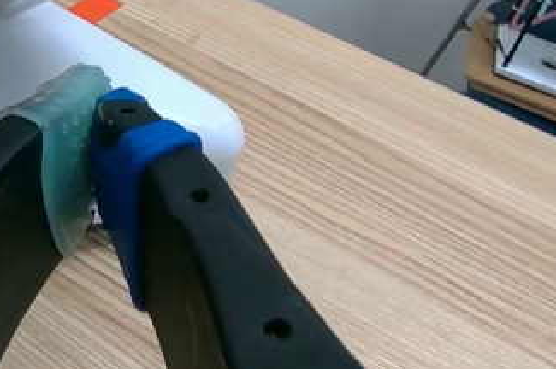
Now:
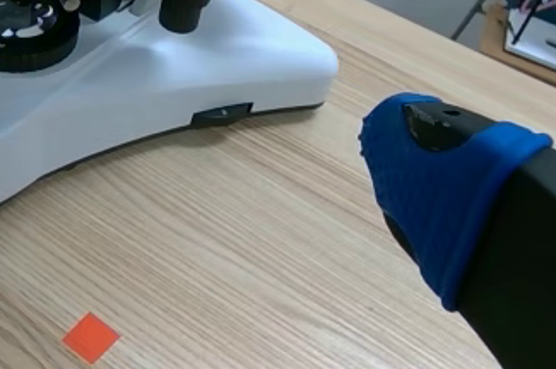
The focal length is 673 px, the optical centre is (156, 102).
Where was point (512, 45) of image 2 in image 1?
[503, 67]
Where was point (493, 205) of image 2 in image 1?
on the gripper
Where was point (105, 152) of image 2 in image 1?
out of view
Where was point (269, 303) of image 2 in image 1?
out of view
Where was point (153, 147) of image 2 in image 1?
out of view
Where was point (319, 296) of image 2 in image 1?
out of view
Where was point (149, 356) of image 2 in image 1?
out of view
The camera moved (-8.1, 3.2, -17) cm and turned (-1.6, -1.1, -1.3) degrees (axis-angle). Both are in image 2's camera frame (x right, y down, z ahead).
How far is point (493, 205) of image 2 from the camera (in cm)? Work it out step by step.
Match in image 1: it moves with the camera, so can't triangulate
Depth by eye: about 8.8 cm
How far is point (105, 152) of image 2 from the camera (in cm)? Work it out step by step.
Match in image 1: out of view, so can't triangulate
Depth by eye: about 38.8 cm
